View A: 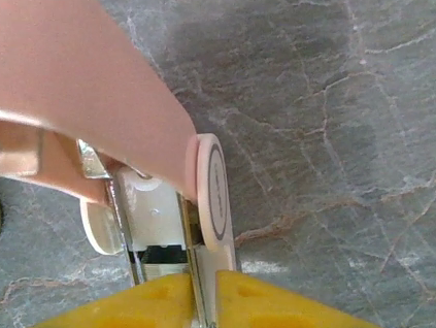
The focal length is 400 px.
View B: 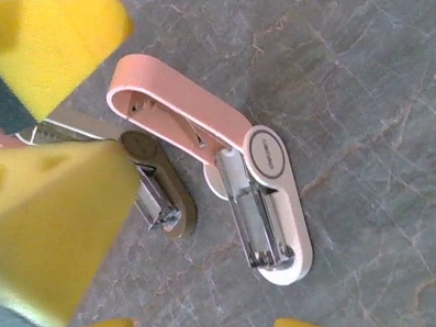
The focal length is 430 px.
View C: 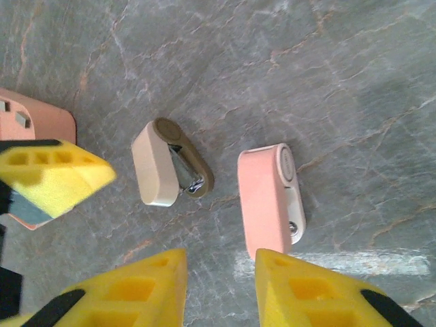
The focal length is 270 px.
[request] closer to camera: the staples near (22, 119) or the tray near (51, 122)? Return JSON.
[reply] {"result": "tray"}
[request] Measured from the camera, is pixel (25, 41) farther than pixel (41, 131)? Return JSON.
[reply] {"result": true}
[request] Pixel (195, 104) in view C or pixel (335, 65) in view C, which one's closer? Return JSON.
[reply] {"result": "pixel (335, 65) in view C"}
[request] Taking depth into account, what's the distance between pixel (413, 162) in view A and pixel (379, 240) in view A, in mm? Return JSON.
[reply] {"result_mm": 21}
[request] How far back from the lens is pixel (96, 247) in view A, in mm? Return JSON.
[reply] {"result_mm": 87}
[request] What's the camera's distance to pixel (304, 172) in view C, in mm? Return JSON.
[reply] {"result_mm": 167}
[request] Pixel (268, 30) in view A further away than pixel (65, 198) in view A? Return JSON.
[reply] {"result": false}
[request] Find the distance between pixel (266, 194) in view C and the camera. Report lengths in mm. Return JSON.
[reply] {"result_mm": 144}
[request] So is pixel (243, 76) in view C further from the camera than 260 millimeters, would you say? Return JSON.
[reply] {"result": false}
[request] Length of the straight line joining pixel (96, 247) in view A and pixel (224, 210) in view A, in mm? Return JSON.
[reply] {"result_mm": 30}
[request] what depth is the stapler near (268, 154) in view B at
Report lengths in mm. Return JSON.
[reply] {"result_mm": 177}
